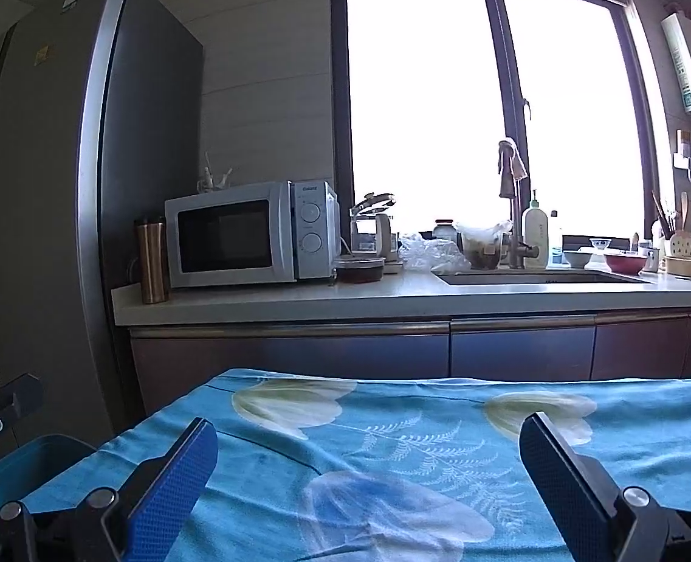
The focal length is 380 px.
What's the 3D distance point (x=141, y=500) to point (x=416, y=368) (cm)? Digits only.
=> 69.3
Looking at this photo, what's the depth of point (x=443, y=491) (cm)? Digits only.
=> 26.2
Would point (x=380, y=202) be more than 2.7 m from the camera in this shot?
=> No
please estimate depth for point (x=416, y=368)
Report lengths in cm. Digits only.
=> 72.0
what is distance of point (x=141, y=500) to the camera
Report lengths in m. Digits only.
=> 0.064
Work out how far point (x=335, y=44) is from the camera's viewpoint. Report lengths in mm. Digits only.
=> 1269
